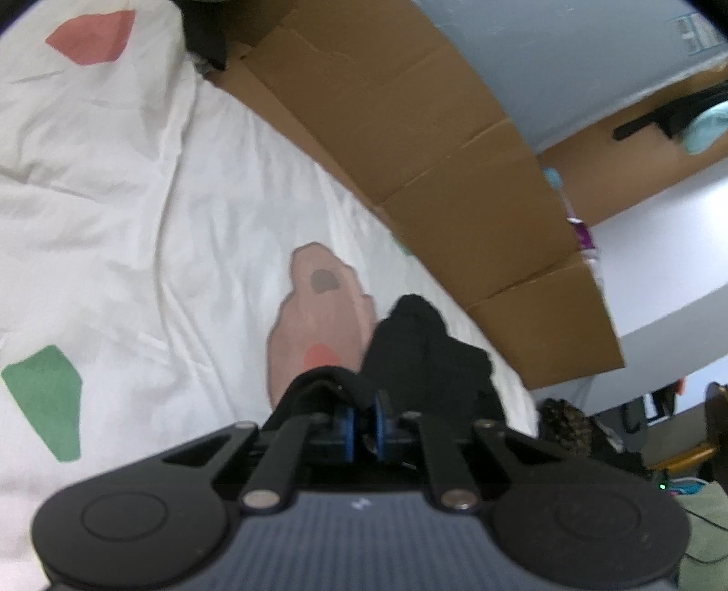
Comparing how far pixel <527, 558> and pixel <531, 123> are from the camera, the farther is pixel <531, 123>.
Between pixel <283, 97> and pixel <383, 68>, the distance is 5.5 inches.
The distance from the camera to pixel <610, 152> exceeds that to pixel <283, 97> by 5.5 inches.
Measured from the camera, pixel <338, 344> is 10.1 inches away.
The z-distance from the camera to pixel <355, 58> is 13.0 inches.
